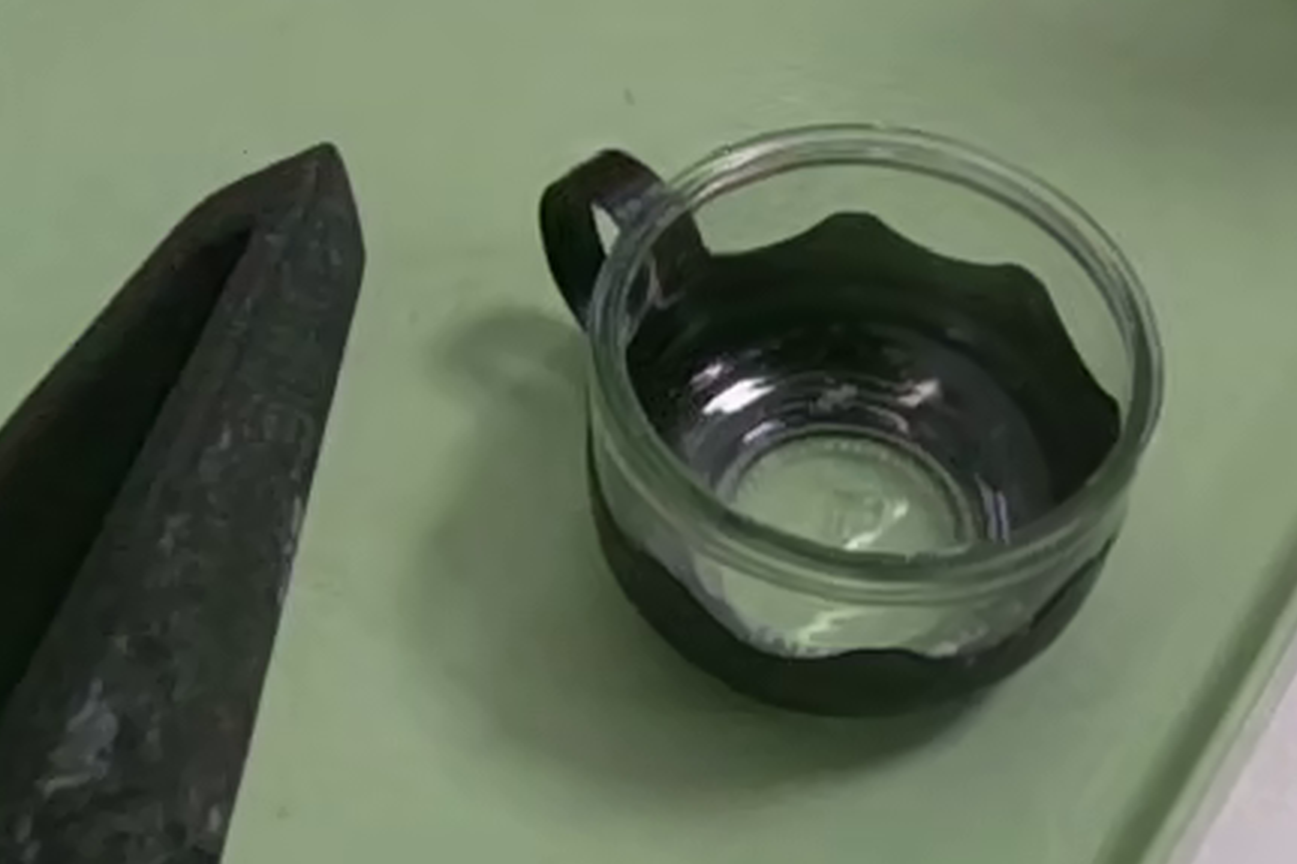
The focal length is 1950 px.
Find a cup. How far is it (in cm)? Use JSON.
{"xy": [862, 308], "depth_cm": 29.4}
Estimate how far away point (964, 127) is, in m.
0.360
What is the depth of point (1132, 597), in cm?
29.9
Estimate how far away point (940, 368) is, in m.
0.296
